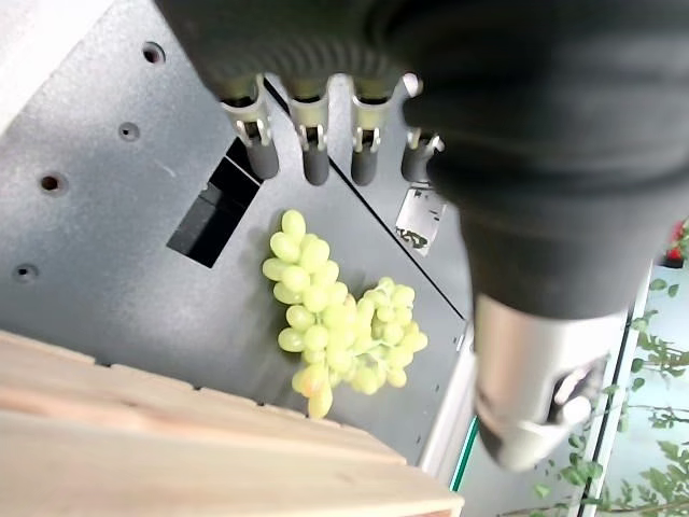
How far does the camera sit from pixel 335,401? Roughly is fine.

The distance from the camera to pixel 335,401 is 378 millimetres.

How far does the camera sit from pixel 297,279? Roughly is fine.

The distance from the camera to pixel 297,279 is 257 millimetres.

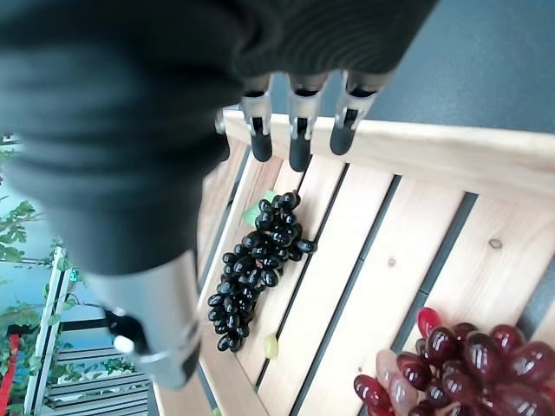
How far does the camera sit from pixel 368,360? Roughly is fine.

The distance from the camera to pixel 368,360 is 241 millimetres.

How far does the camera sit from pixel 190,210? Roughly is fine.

The distance from the camera to pixel 190,210 is 62 millimetres.

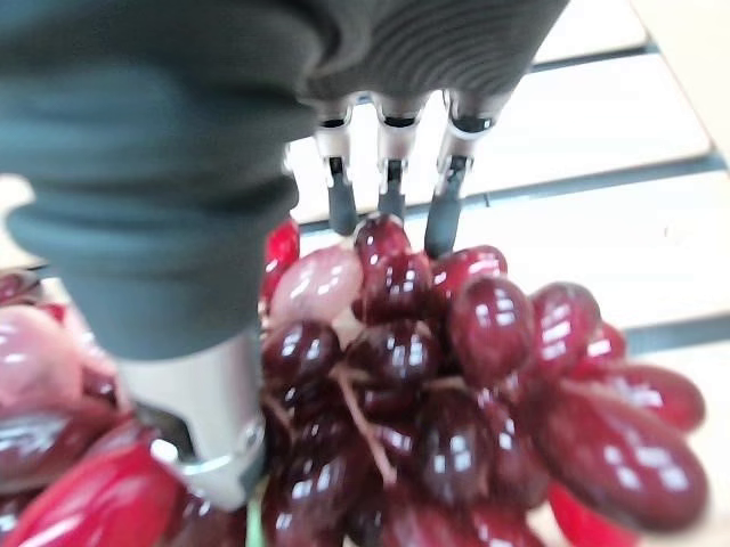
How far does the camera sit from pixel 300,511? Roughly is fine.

The distance from the camera to pixel 300,511 is 92 millimetres.

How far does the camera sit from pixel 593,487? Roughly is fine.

The distance from the camera to pixel 593,487 is 79 millimetres.

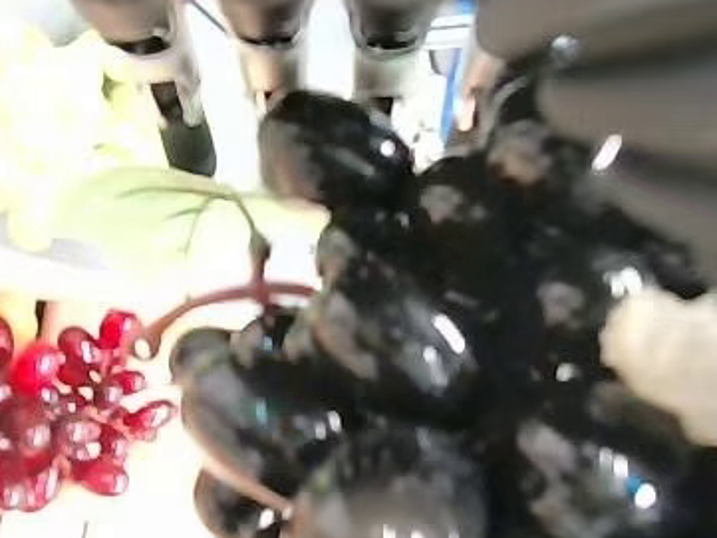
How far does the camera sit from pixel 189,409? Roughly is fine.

The distance from the camera to pixel 189,409 is 108 millimetres.

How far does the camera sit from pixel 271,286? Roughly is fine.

The distance from the camera to pixel 271,286 is 140 millimetres.

